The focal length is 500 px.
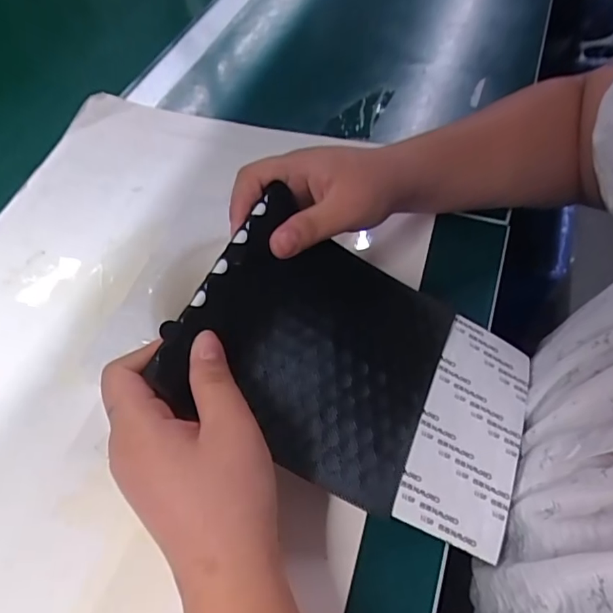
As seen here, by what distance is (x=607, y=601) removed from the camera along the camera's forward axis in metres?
0.198

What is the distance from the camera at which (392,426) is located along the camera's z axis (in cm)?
27.8

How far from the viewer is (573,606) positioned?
21.3 centimetres

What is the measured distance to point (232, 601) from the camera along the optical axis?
7.53 inches

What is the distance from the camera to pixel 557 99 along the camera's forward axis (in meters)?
0.368

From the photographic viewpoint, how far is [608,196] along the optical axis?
1.058 feet

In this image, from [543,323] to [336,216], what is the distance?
2.864 feet

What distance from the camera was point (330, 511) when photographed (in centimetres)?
26.2

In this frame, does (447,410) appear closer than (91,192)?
Yes

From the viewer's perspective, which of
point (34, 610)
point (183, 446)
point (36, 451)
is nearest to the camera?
point (183, 446)

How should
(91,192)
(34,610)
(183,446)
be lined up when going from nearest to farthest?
(183,446) → (34,610) → (91,192)

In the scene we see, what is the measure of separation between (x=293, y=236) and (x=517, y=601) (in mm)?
220

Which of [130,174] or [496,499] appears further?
[130,174]

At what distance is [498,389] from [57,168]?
406 millimetres

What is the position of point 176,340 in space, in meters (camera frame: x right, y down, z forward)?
(-0.062, 0.016, 0.237)

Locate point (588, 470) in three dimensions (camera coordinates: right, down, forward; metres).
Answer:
(0.128, 0.074, 0.226)

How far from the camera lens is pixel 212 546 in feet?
0.642

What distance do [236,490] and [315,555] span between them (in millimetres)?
81

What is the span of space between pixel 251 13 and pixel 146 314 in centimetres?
50.5

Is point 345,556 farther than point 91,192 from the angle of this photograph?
No

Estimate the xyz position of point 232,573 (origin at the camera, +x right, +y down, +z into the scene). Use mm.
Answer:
(-29, 104, 194)

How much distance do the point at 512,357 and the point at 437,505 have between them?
0.113 meters

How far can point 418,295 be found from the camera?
0.318 meters
